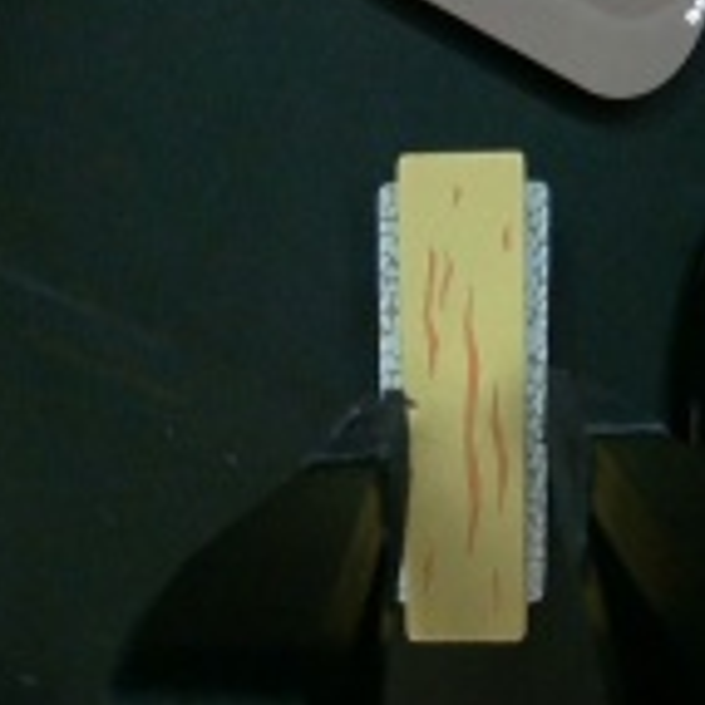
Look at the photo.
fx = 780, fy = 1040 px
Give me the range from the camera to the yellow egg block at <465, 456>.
approx. 15.2 cm
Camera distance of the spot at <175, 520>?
approx. 20.3 cm
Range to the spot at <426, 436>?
approx. 15.3 cm
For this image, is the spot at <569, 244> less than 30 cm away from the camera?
yes
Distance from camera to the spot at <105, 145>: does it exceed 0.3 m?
no
